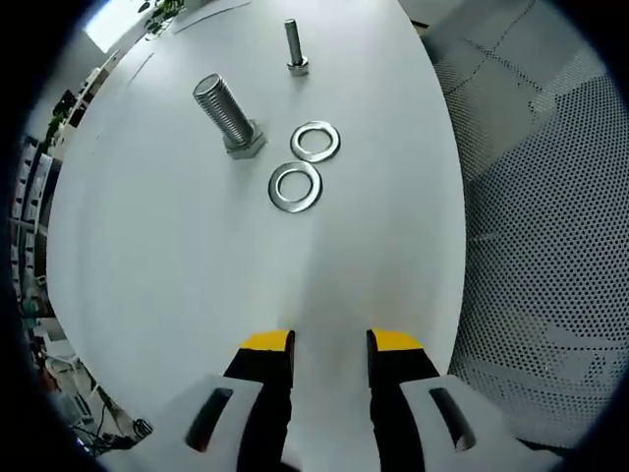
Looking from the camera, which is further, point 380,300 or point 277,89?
point 277,89

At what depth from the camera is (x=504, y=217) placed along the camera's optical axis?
0.12 meters

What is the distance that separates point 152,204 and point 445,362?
11.07 inches

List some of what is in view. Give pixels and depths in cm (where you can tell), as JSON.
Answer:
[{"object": "thick threaded stud", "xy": [225, 113], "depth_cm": 9.5}, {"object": "white worktop", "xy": [178, 285], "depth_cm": 13.1}, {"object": "thinner bolt", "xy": [293, 47]}]

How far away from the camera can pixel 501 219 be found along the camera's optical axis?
12.1 cm

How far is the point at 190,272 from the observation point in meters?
0.13

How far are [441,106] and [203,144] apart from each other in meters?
0.22

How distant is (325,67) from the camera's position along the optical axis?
0.15m

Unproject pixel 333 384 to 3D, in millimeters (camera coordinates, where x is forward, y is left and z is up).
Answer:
(120, -4, -102)

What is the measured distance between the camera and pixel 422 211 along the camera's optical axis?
132mm

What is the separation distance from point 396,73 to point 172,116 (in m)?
0.24

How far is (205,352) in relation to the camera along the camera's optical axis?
124mm

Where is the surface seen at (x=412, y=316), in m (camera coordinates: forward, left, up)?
(0.125, -0.056, -0.051)

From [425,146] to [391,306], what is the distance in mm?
121

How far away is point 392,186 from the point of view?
0.13m

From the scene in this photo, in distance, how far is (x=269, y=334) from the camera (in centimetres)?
9.4
